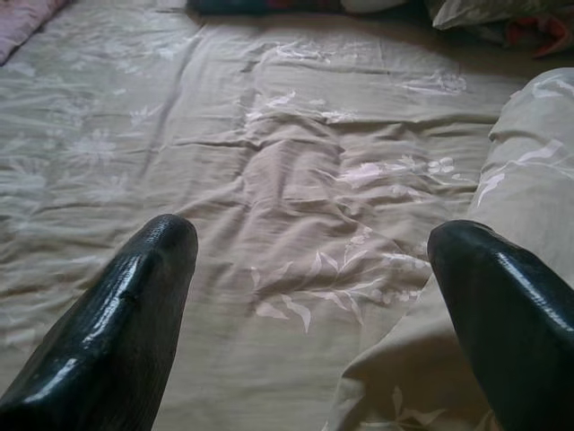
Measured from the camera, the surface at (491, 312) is 0.07 m away.
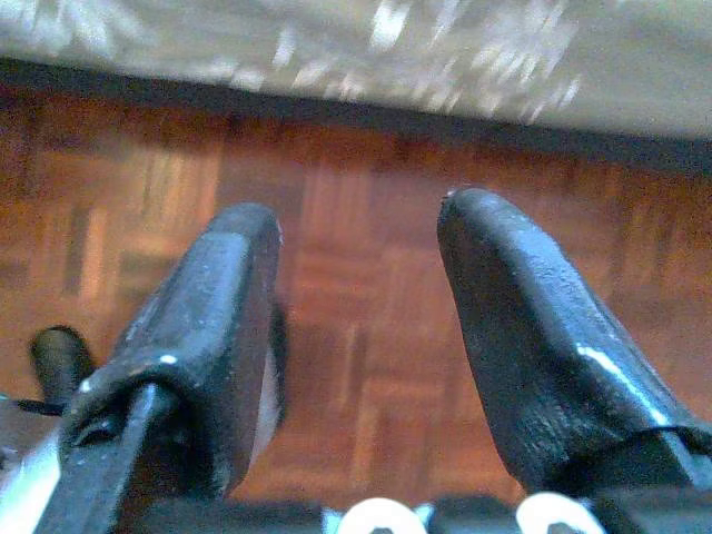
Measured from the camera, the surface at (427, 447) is 0.72 m away.
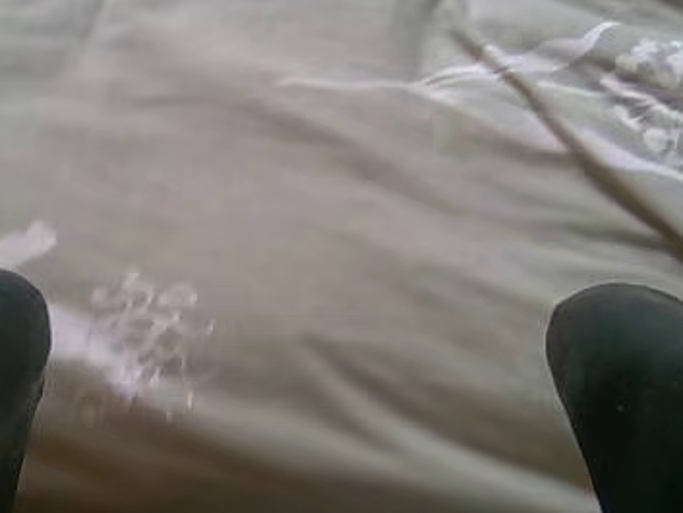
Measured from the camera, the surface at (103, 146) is 0.31 m away.
